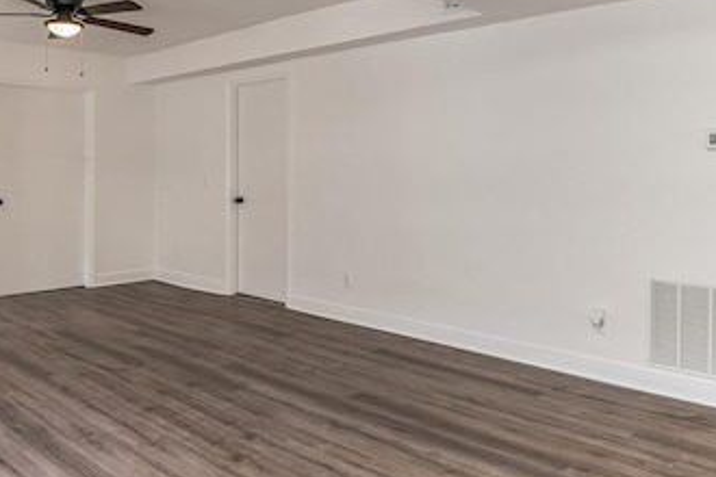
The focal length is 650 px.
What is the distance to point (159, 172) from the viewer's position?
24.9 ft

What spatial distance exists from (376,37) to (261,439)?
3007 mm

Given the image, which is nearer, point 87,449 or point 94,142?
point 87,449

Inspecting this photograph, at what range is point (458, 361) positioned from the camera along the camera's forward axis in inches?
178

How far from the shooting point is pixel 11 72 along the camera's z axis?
6.23 metres

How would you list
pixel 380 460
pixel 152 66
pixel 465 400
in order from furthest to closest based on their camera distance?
pixel 152 66 > pixel 465 400 > pixel 380 460

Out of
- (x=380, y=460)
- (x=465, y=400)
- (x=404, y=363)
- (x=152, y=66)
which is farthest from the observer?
(x=152, y=66)

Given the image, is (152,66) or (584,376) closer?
(584,376)

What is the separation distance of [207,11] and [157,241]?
3419mm

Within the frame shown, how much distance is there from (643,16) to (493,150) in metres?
1.28

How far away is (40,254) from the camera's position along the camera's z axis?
22.3ft

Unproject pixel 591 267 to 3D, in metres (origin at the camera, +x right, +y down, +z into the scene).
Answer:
(1.46, 0.16, 4.17)

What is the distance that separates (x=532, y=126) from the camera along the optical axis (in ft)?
14.3

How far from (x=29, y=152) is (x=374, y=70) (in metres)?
3.83

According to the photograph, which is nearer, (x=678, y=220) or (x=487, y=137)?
(x=678, y=220)

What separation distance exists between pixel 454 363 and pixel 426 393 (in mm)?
642

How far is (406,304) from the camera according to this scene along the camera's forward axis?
517cm

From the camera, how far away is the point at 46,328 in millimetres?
5274

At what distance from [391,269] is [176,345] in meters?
1.73

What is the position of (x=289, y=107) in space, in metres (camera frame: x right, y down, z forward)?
(-0.64, -1.24, 5.97)

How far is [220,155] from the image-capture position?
679cm

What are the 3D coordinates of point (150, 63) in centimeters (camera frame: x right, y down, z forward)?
(-226, -191, 684)

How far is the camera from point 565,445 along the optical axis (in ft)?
10.4
